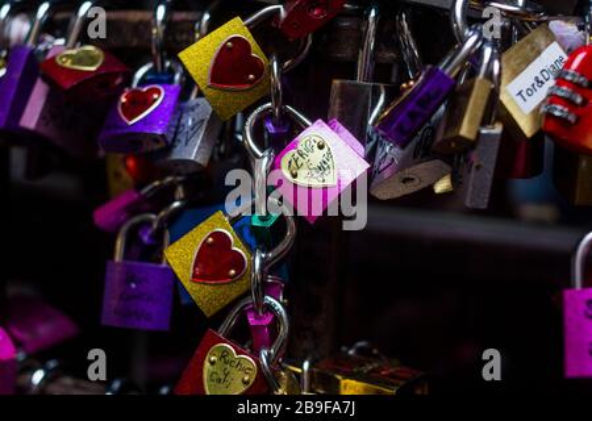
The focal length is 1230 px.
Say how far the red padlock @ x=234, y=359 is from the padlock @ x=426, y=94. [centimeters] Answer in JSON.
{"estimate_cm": 16.1}
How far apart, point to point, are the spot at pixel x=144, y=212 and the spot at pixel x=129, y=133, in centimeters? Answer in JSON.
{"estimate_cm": 7.6}
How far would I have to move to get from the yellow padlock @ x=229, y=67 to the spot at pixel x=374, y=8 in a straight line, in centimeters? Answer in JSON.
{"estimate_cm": 7.8}
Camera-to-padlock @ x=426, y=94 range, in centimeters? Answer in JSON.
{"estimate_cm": 56.6}
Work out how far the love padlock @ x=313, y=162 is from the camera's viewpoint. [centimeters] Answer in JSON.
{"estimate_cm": 58.7}
